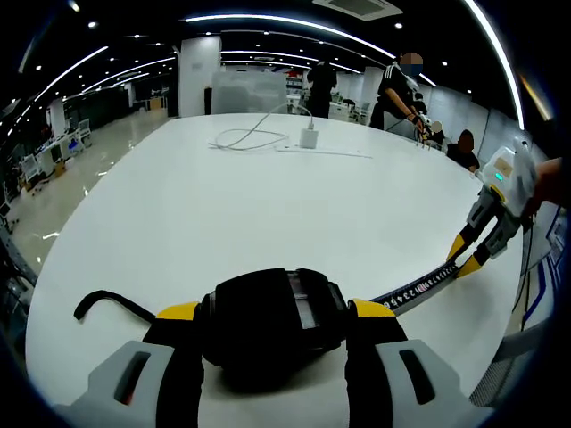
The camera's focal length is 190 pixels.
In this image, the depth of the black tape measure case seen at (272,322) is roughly 2.7 inches.
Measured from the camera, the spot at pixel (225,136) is 20.2 inches away.
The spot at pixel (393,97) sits 39.0 inches from the camera.
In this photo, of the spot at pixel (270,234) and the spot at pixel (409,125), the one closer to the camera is the spot at pixel (270,234).
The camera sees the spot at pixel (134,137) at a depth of 107.7 inches.
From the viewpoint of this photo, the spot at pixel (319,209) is 10.6 inches away.
